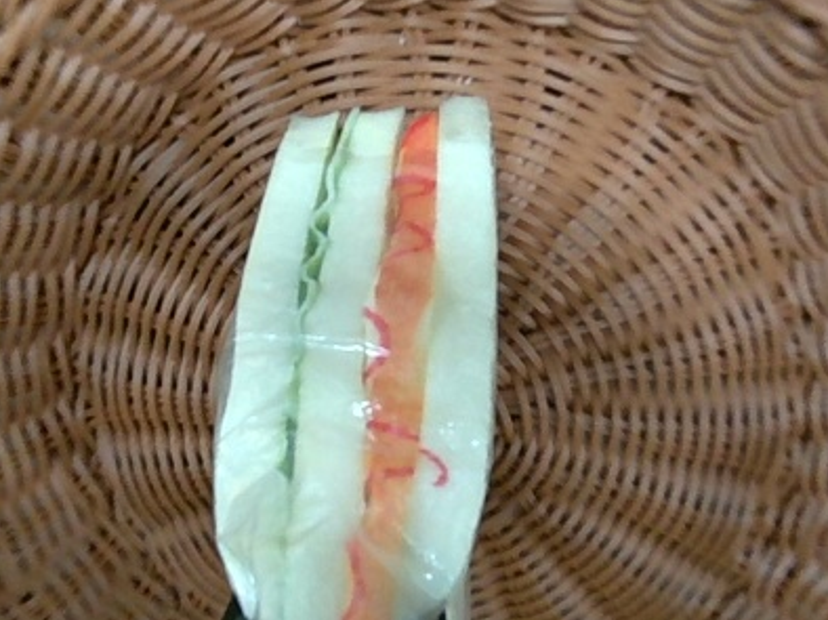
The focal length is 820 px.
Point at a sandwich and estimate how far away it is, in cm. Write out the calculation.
Position in the image: (356, 461)
Edges: (216, 460), (489, 472)
Apparent size = √((489 − 216)² + (472 − 460)²) = 273 px
True size ≈ 4.9 cm
Depth = focal length × true size / apparent size = 820 × 4.9 / 273 = 14.7 cm
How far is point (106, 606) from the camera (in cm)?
25.8
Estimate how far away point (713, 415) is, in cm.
23.0
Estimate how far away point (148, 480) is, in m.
0.260
